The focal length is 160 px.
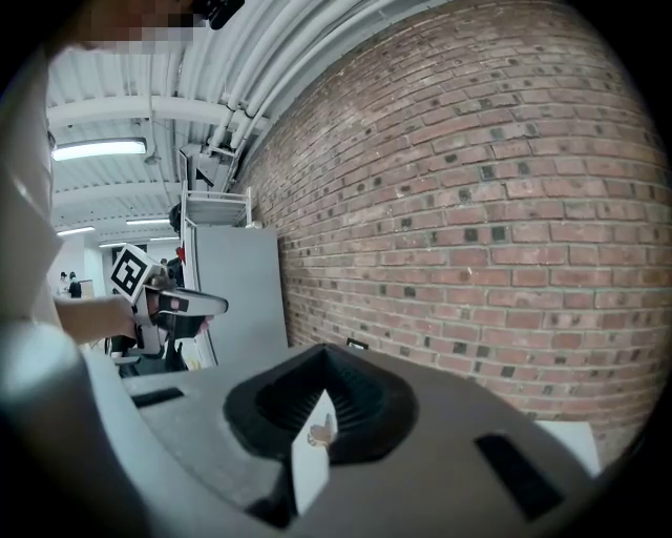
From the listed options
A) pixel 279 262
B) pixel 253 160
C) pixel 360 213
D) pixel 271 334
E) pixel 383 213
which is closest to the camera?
pixel 383 213

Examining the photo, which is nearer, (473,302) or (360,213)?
(473,302)

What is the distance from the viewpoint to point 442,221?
1.342 ft

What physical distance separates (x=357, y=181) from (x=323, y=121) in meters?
0.469

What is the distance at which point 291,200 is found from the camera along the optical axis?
94.5cm

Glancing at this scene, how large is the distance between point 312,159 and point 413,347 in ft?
3.316

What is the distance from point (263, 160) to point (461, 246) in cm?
160.6

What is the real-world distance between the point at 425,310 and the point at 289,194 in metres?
0.977

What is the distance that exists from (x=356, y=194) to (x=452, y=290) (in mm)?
495

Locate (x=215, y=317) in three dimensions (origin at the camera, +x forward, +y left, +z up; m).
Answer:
(0.720, 0.611, -0.262)

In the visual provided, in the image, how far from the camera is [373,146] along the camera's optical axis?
20.71 inches

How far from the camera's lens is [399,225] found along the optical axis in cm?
50.8

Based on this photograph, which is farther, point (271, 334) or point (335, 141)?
point (271, 334)

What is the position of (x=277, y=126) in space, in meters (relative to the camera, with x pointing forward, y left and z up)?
(1.022, 0.439, 1.176)

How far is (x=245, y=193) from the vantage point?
162.3 centimetres

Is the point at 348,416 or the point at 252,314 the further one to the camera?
the point at 252,314

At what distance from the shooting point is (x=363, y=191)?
0.588 m

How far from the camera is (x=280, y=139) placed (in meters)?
0.995

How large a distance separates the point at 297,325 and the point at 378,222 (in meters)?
0.837

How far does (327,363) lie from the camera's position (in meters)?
0.099

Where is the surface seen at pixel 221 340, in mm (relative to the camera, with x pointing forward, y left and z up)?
(730, 604, -399)

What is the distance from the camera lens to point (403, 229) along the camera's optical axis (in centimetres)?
50.0

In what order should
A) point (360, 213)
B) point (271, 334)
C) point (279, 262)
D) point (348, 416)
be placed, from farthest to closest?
point (279, 262) → point (271, 334) → point (360, 213) → point (348, 416)
